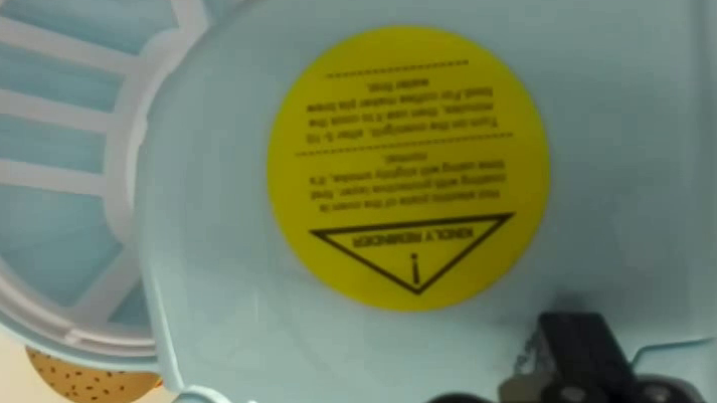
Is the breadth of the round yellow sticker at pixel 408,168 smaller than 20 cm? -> yes
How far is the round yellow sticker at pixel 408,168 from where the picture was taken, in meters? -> 0.167 m
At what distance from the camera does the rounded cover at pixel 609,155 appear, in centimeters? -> 16.6 cm
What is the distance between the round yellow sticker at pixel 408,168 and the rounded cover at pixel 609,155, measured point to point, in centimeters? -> 4.5 cm
